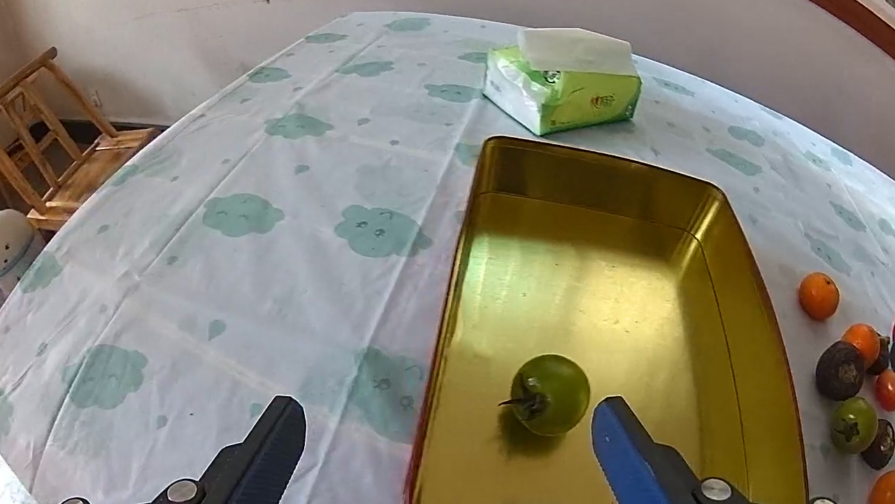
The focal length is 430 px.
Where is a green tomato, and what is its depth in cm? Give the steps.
Position in the image: (551, 395)
Edge pixels: (526, 429), (572, 361)
Span in the image = √((572 - 526)² + (429 - 361)²) = 82 px
Physical span ≈ 3.6 cm
Distance from the camera = focal length · physical span / span in the image = 430 · 3.6 / 82 = 18.9 cm
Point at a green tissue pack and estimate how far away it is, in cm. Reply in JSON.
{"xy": [562, 89], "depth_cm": 33.7}
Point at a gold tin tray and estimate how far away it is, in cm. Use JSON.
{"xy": [745, 262], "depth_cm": 21.7}
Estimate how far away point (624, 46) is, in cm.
35.3
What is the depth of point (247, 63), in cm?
101.6
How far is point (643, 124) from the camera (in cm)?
40.3
